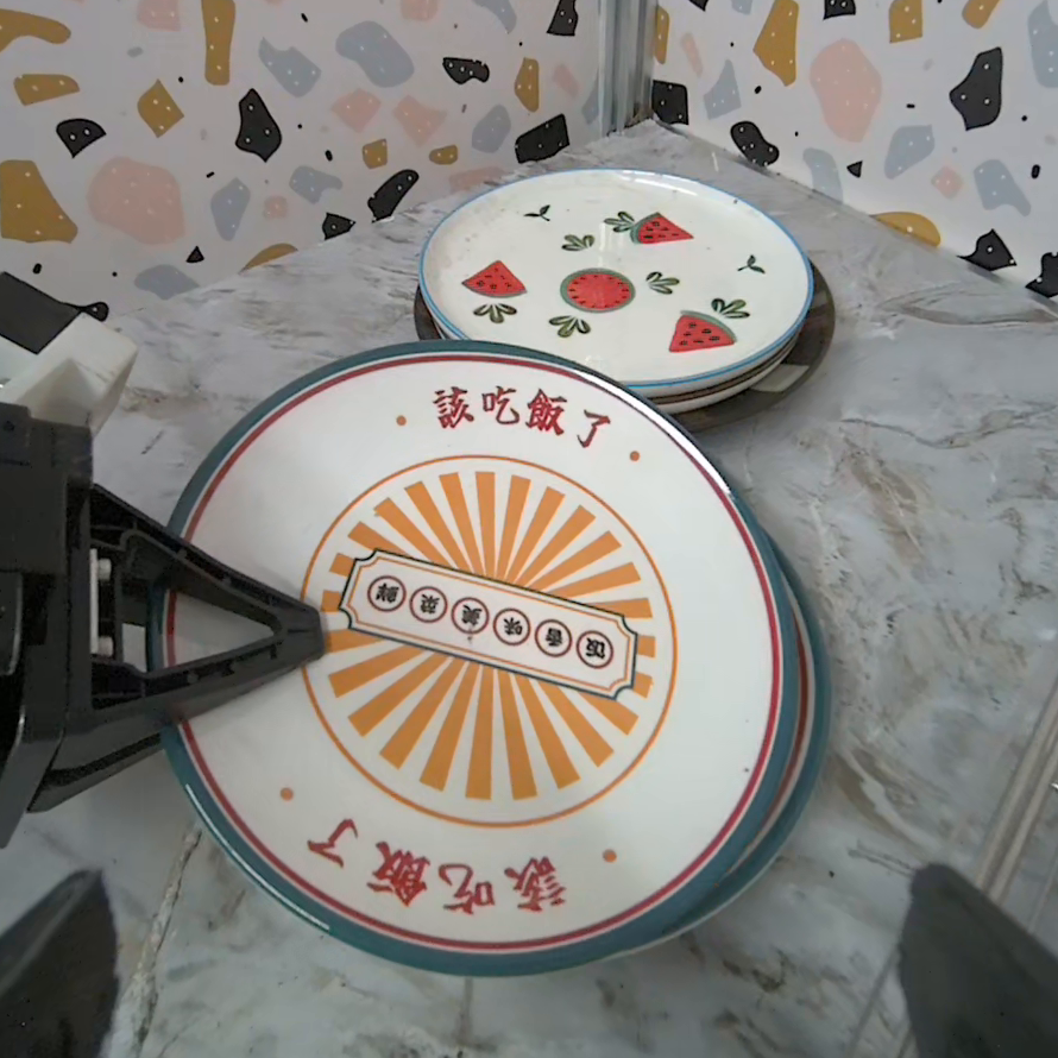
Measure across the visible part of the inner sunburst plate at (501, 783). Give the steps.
Real span ≈ 20.0 cm
Edges: (475, 974), (495, 348)
Span in the image = √((495 − 475)² + (974 − 348)²) = 626 px
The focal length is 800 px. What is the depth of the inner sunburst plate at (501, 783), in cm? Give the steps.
Depth = focal length × real span / span in the image = 800 × 20.0 / 626 = 25.6 cm
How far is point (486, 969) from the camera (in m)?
0.202
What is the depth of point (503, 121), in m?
0.666
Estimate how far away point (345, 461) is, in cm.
29.6
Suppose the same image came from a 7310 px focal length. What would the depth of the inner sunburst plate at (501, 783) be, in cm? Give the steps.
Depth = focal length × real span / span in the image = 7310 × 20.0 / 626 = 233.5 cm
